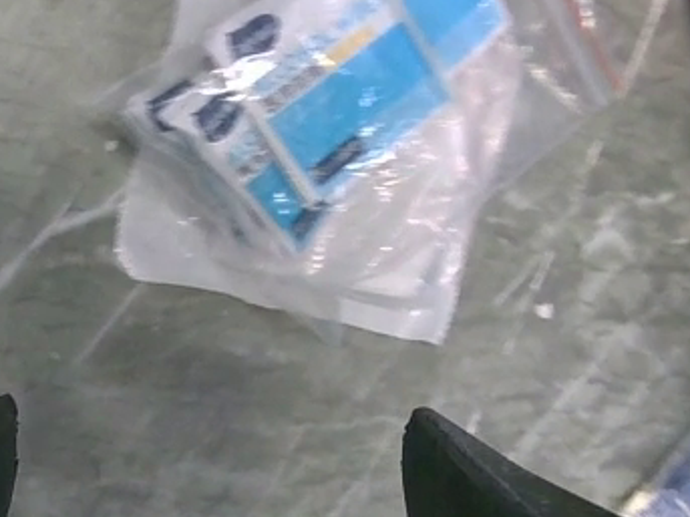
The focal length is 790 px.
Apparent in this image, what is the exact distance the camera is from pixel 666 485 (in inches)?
12.97

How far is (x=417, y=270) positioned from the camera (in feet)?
0.792

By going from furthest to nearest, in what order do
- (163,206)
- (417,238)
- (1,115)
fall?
(417,238) > (163,206) > (1,115)

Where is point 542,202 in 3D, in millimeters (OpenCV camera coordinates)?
(66, -18, 280)

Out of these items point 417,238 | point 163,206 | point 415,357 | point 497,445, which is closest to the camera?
point 163,206

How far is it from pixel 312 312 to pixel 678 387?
0.582 feet

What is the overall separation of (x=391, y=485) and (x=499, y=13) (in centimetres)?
15.2

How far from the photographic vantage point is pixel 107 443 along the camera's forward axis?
0.214 m

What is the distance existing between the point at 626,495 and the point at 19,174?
0.882ft

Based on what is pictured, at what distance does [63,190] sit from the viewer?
0.197 m

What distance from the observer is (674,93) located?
0.993 feet

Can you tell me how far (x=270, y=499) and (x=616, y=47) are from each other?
19.0 centimetres

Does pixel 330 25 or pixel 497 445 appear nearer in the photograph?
pixel 330 25

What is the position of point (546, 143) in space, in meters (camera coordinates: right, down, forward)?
(0.066, -0.038, 0.277)

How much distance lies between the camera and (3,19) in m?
0.184

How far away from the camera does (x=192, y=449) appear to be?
22.8cm

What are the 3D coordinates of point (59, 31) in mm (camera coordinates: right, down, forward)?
(-70, -56, 191)

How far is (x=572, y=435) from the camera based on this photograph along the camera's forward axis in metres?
0.309

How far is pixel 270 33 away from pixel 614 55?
145mm

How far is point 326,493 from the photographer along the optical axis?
10.06 inches

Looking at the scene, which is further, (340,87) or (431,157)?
(431,157)

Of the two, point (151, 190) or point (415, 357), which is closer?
point (151, 190)

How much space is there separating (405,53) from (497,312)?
10.8 centimetres
